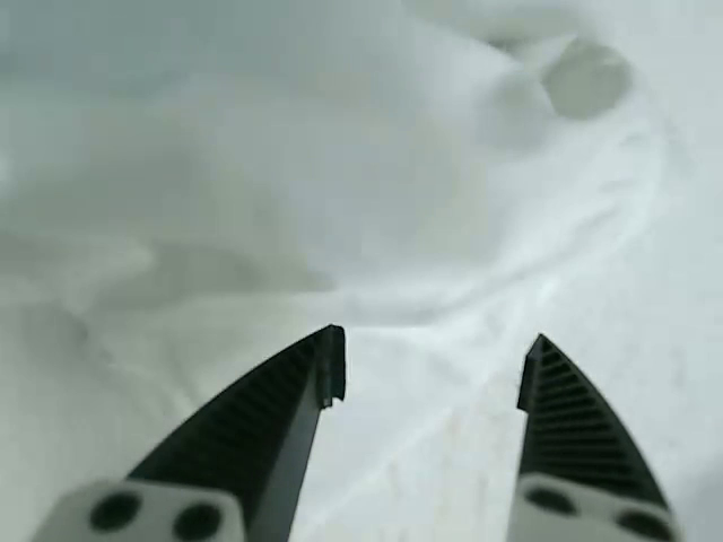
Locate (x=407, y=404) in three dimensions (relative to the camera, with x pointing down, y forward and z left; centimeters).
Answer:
(4.9, 18.8, -1.2)

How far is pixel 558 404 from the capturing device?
0.329 ft

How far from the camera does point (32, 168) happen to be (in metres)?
0.164

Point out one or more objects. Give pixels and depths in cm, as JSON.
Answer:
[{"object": "white shirt", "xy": [282, 171], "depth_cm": 16.5}]

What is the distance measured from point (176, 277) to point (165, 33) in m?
0.077

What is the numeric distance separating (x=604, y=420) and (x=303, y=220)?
109 mm

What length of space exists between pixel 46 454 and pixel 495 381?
170 millimetres

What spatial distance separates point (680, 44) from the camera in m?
0.158

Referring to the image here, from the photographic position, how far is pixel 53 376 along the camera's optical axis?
183mm

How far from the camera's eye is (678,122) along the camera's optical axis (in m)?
0.163

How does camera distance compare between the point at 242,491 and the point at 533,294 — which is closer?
the point at 242,491

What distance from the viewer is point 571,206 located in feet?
0.557

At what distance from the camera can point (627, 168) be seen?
0.548 feet

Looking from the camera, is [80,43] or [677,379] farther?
[677,379]

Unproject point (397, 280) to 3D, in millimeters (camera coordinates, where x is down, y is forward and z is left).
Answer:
(3, 176, -8)

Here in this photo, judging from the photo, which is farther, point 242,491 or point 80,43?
point 80,43

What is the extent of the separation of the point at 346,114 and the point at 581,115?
2.94 inches

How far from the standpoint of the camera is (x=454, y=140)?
16.4 cm
